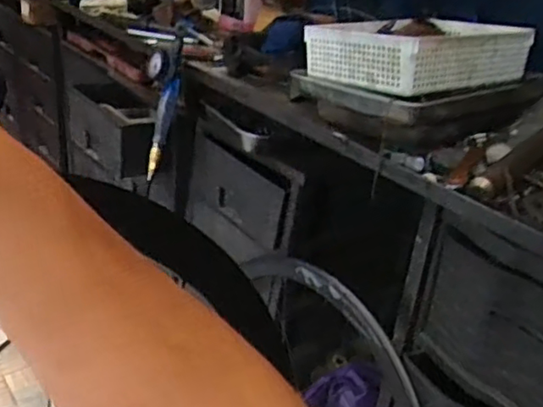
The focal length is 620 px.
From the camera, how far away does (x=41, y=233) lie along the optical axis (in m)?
0.207

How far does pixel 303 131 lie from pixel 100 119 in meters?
0.548

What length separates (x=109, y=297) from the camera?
221 millimetres

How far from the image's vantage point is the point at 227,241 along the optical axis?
4.266 feet

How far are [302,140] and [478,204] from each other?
0.358m

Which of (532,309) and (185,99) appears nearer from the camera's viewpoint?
(532,309)

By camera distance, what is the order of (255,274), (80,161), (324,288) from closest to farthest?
(324,288)
(255,274)
(80,161)

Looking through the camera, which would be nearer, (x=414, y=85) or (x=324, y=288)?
(x=414, y=85)

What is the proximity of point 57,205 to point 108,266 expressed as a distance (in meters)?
0.029

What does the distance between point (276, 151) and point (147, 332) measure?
0.916m

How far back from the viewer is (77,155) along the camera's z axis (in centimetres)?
189.6

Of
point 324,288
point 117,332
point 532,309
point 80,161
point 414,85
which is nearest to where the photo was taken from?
point 117,332

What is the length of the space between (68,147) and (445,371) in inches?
55.03

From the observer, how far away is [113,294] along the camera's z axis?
222 mm

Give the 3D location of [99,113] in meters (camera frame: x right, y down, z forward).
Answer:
(-0.381, -0.199, 1.360)

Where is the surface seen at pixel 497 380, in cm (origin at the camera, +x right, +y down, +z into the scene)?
(30.6, 23.9, 83.5)

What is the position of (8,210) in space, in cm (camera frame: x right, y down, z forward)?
(-8.6, 0.2, 20.0)

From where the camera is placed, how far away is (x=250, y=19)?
62.78 inches

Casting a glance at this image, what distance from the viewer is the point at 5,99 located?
7.011ft

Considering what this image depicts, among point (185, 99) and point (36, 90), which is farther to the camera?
point (36, 90)

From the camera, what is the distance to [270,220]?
1173 mm

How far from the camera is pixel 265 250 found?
1204mm

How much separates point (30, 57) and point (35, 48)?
0.034 meters
